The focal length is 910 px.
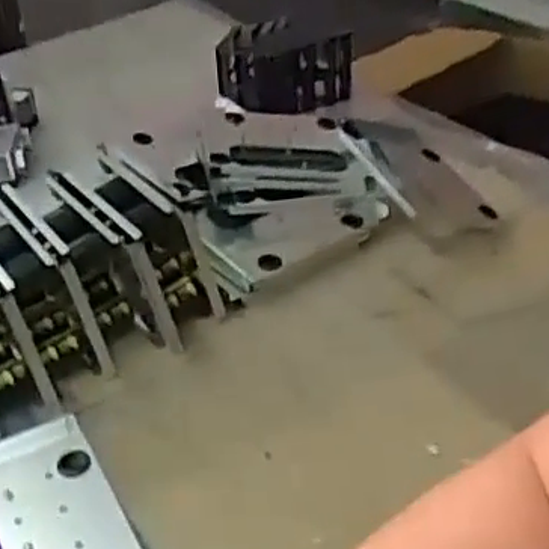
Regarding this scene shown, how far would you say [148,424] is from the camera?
909mm

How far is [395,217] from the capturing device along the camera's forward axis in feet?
3.566

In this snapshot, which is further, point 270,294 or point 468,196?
point 468,196

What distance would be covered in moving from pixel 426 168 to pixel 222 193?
0.878ft

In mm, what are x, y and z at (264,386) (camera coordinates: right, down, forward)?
(-11, 115, 938)

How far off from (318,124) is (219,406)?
411 millimetres

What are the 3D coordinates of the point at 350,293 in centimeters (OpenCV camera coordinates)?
(8.2, 2.1, 101.7)

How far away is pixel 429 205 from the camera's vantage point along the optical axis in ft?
3.602

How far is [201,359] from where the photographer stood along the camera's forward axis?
3.094 feet

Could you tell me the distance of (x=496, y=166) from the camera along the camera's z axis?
3.925 feet

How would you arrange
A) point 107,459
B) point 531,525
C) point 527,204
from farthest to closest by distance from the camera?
point 527,204 → point 107,459 → point 531,525

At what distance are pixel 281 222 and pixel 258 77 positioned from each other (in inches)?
15.26

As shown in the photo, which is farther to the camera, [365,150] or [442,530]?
[365,150]

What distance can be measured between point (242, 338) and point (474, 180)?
15.17 inches

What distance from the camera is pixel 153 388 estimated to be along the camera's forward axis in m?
0.926

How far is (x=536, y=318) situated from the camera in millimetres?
980

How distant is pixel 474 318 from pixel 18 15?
87.47 inches

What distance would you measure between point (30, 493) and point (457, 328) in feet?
1.632

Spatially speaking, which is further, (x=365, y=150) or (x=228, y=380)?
(x=365, y=150)

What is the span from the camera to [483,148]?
1.261 m

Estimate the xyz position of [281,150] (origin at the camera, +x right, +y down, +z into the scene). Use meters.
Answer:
(0.007, -0.150, 1.108)

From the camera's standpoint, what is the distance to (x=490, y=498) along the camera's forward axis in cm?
40.6

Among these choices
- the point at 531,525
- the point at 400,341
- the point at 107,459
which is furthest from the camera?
the point at 400,341
